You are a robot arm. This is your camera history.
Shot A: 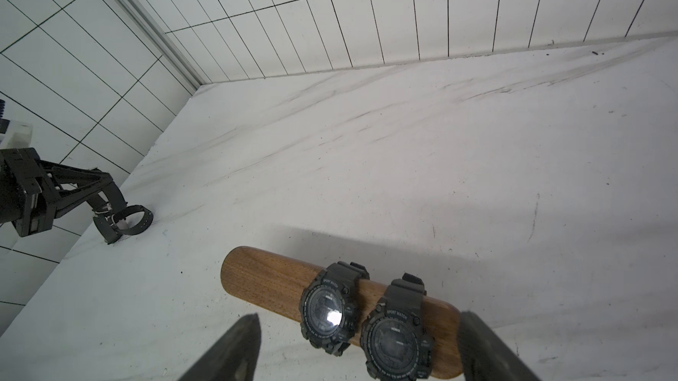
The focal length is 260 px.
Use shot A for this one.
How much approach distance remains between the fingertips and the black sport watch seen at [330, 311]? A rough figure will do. 0.08m.
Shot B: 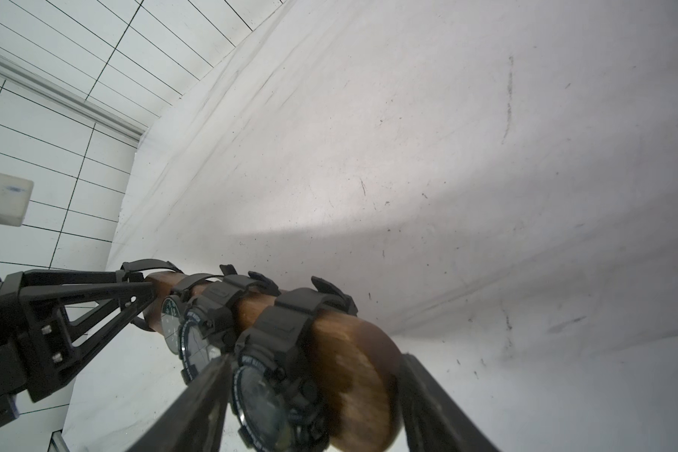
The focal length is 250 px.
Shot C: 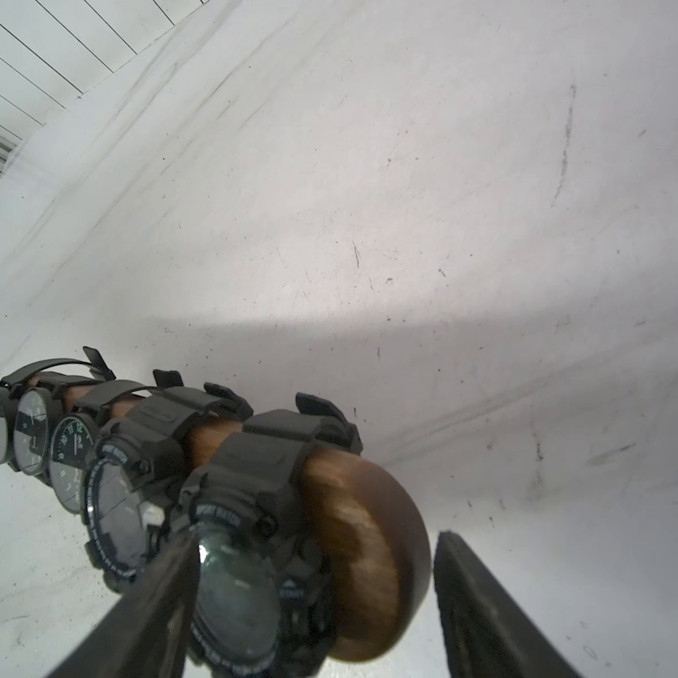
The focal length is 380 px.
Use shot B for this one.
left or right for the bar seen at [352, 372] Right.
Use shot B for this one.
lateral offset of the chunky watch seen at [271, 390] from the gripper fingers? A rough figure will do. Left: 0.02m.
